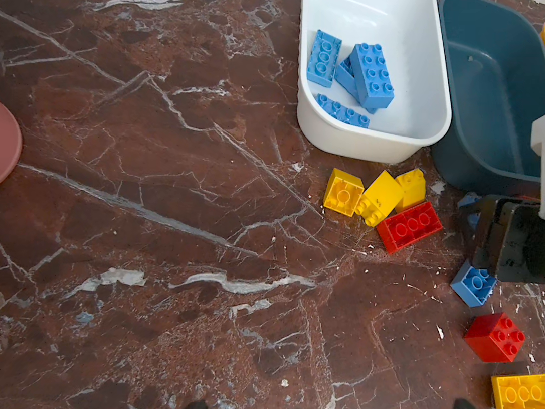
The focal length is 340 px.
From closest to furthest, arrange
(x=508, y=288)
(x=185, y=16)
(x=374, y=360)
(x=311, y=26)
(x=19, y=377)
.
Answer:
(x=19, y=377) < (x=374, y=360) < (x=508, y=288) < (x=185, y=16) < (x=311, y=26)

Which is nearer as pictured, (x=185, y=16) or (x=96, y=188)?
(x=96, y=188)

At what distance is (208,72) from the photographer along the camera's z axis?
378 mm

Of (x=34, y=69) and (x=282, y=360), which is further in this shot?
(x=34, y=69)

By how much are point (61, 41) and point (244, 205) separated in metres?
0.222

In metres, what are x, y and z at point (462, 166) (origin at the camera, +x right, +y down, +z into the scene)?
(0.206, -0.039, 0.338)

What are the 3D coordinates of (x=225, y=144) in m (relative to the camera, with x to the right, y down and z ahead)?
(-0.043, -0.054, 0.351)

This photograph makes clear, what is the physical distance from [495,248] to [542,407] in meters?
0.168

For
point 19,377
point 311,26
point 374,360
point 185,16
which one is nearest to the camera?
point 19,377

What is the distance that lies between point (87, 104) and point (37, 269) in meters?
0.142

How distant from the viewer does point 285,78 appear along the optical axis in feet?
1.290

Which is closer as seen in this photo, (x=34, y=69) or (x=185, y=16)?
(x=34, y=69)

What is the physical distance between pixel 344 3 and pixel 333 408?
17.38 inches

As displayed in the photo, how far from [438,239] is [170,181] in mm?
284

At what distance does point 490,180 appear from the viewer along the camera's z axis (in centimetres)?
33.3

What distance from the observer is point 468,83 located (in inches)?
17.55

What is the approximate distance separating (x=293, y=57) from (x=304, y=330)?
28.8 cm

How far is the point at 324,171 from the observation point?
359 mm

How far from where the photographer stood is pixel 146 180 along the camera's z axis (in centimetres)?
32.5

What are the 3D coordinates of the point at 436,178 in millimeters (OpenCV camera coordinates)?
(199, -29, 383)

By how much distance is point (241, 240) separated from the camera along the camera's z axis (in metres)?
0.319

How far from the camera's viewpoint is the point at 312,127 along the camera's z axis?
1.095 ft

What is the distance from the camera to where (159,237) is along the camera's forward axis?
1.014ft
